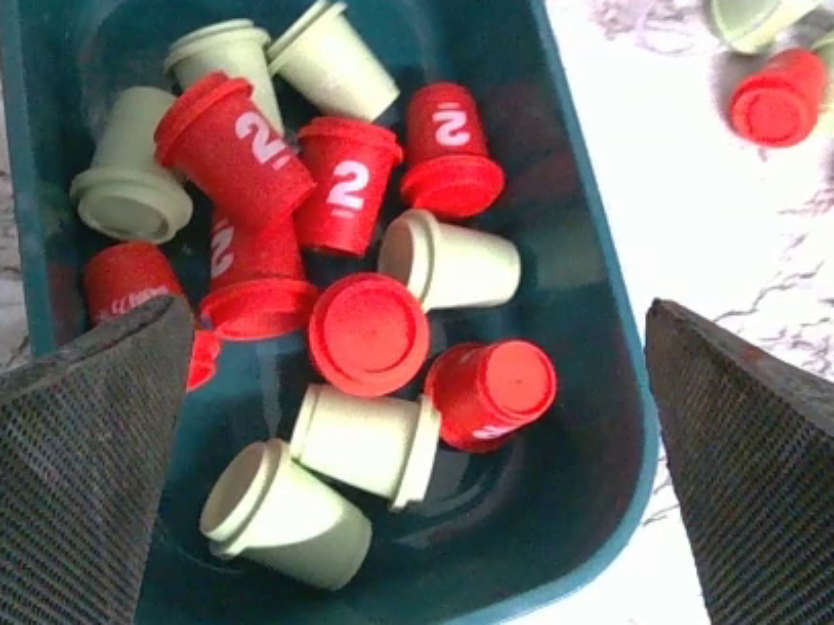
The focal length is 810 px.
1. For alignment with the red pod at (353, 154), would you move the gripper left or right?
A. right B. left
B
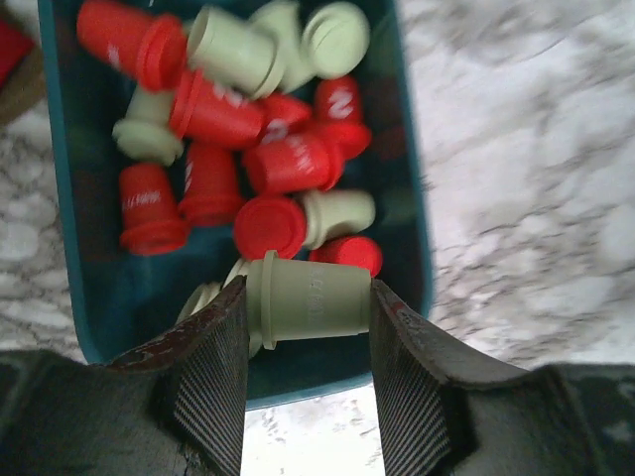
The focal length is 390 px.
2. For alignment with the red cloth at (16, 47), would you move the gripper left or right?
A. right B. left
B
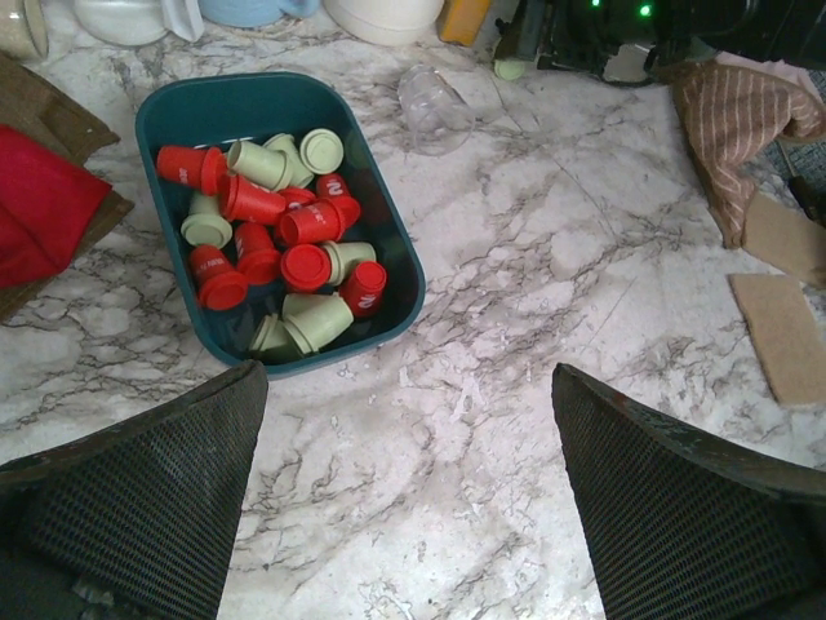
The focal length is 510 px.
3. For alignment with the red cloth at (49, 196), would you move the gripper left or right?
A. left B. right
A
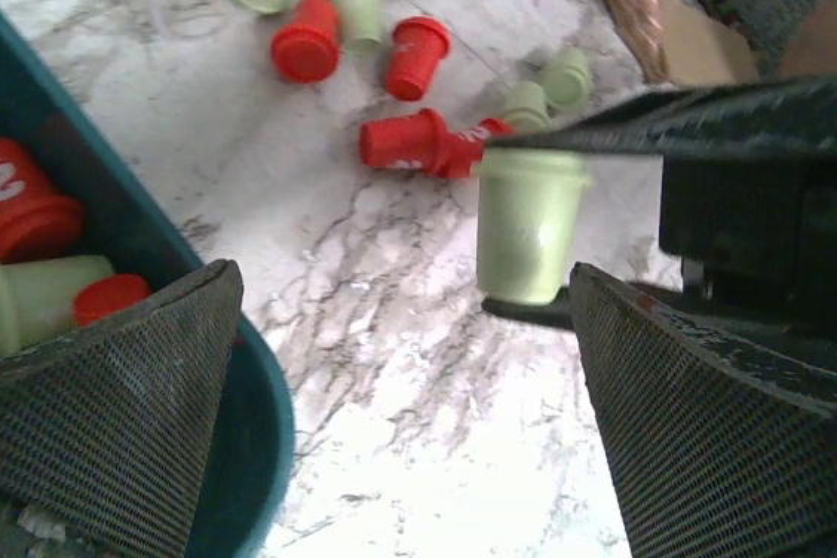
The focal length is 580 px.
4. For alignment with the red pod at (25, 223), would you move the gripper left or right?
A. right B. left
B
